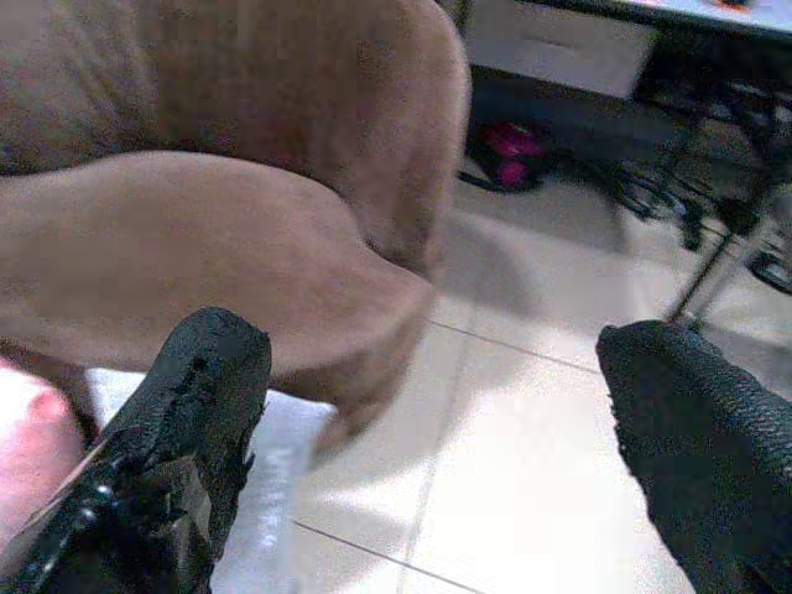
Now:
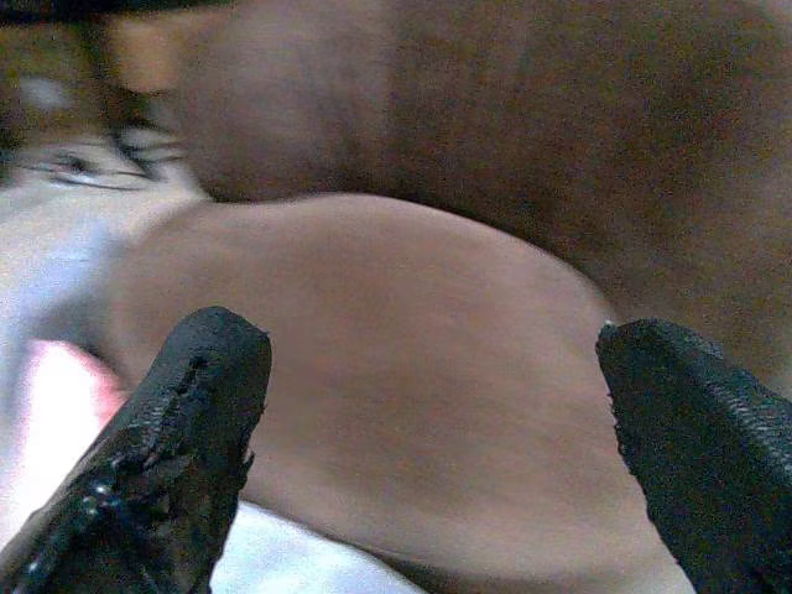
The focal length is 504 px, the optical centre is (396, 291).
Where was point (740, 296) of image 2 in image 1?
[403, 182]
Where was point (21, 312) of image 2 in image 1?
out of view
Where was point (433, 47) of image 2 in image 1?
[179, 22]
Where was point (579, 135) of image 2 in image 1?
[306, 88]
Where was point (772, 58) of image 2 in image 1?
[402, 34]
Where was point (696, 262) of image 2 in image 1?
[381, 167]
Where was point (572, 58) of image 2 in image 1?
[289, 30]
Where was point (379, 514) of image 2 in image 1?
hidden
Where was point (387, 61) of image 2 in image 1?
[141, 35]
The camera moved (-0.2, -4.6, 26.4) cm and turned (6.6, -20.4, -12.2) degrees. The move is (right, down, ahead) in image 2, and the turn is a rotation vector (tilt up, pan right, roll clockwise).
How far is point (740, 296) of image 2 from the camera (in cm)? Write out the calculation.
Same point in image 1: (403, 182)
Lens distortion: small
Without the rotation = (403, 182) rotated by (-6.6, 20.4, 12.2) degrees = (607, 260)
Disparity in x = 607 - 740 = -133 px
Pixels from centre = 607 - 396 = 211 px
Depth = (focal length * move right - pixels from centre * move ahead) / disparity = (504 * (-0.2) - 211 * 26.4) / (-133) = (-100.8 - 5570.4) / (-133) = -5671.2 / (-133) = 42.6 cm
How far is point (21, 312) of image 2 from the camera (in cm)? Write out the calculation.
Same point in image 1: out of view, so can't triangulate
Estimated depth ≈ 57.0 cm
